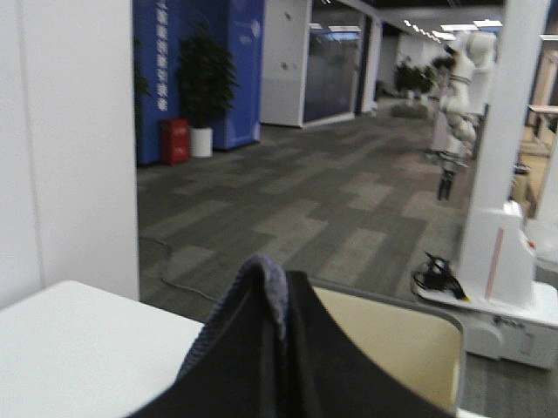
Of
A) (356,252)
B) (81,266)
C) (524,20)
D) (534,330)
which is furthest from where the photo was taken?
(356,252)

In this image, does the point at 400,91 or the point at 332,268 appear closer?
the point at 332,268

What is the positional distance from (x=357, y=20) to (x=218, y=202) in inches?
172.49

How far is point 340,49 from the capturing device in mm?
7138

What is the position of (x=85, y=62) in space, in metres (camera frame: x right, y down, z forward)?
(-0.535, -0.358, 1.214)

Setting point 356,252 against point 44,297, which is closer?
point 44,297

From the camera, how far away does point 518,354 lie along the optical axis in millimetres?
1930

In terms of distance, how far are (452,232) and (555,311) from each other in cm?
147.2

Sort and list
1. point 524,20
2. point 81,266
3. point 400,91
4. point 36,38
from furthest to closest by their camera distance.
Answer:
point 400,91
point 524,20
point 81,266
point 36,38

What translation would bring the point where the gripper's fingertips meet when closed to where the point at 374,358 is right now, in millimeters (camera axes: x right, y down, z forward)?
(170, 263, 636)

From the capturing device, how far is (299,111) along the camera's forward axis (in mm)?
7544

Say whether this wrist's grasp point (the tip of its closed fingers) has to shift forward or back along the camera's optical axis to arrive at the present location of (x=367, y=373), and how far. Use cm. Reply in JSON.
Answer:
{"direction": "back", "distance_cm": 4.9}

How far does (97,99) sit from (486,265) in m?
1.73

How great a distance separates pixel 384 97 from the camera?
706.4 centimetres

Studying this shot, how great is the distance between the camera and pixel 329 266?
279.0cm

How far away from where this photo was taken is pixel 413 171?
5179 millimetres

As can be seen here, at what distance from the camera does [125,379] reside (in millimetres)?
825

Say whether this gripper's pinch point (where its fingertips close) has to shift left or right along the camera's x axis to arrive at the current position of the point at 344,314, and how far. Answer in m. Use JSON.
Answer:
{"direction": "right", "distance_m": 0.121}

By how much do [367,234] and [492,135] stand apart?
1.57 meters

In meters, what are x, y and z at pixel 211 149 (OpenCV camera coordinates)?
(-0.933, -0.577, 6.102)

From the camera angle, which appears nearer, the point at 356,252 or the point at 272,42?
the point at 356,252

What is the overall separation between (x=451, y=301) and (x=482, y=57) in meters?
1.07

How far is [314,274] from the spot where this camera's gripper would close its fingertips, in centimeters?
262.2

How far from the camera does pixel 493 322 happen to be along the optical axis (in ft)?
6.30

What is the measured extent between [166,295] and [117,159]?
126.5 cm

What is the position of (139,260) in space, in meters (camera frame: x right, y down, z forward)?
(-0.909, 0.470, 2.860)

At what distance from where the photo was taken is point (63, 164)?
3.879 ft
